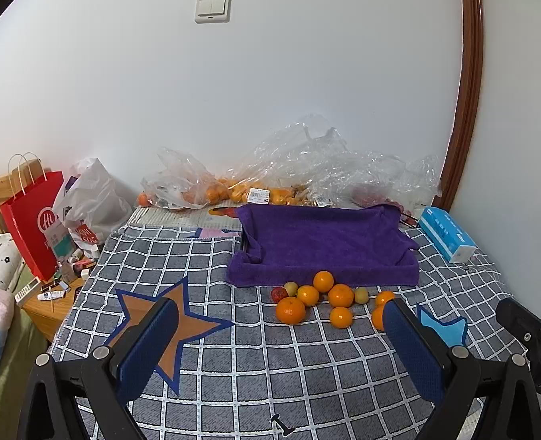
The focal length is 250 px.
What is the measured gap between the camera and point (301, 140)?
0.561 meters

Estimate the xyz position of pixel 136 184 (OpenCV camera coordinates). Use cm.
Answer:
(-40.9, -11.0, 66.2)

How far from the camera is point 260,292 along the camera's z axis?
37.4cm

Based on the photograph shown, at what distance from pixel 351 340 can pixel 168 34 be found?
0.766m

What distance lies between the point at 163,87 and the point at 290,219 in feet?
1.563

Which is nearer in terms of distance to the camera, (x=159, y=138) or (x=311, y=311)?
(x=311, y=311)

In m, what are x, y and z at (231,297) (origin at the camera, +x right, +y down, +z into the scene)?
(-0.060, 0.117, 0.357)

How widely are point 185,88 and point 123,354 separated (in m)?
0.637

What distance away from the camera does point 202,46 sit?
488 mm

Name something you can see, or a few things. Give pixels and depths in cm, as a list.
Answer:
- grey checked tablecloth (269, 367): 25.8 cm

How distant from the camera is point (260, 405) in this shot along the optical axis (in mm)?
216

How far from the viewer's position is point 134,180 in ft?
2.148

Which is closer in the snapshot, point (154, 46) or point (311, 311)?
point (311, 311)

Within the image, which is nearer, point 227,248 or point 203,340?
point 203,340

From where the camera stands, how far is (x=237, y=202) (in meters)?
0.617

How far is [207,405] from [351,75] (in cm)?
73.9

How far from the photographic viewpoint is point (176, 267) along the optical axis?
40.6cm

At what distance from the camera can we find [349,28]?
475 millimetres
